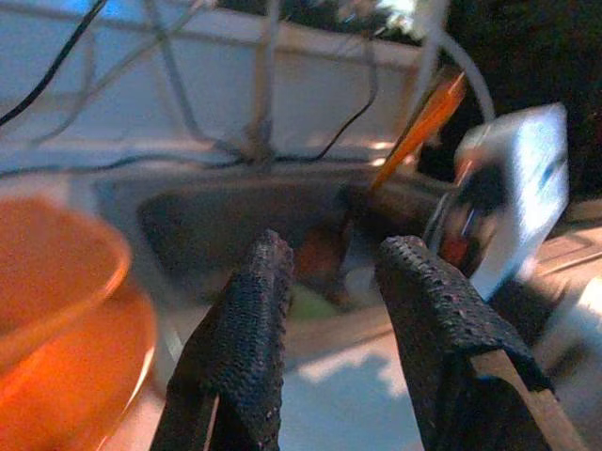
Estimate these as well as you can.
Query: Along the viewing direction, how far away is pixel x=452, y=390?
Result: 62 millimetres
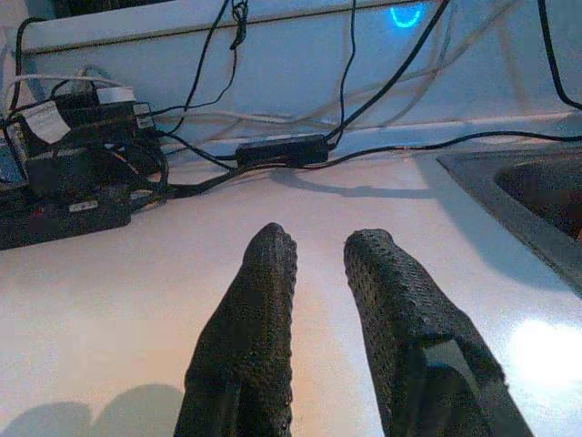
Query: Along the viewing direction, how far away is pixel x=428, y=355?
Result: 58 millimetres
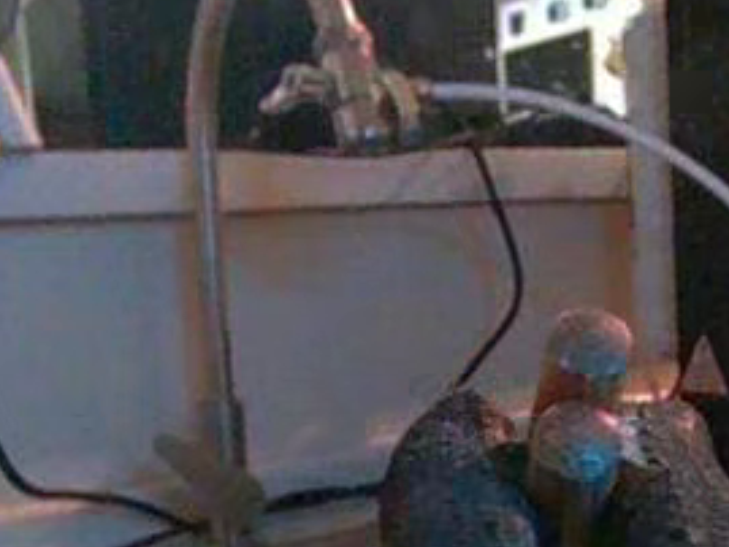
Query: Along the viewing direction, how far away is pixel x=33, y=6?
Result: 856 millimetres
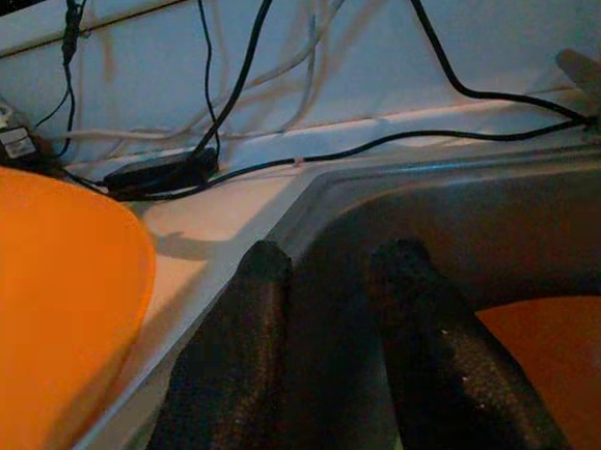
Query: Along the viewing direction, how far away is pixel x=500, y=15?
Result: 370 millimetres
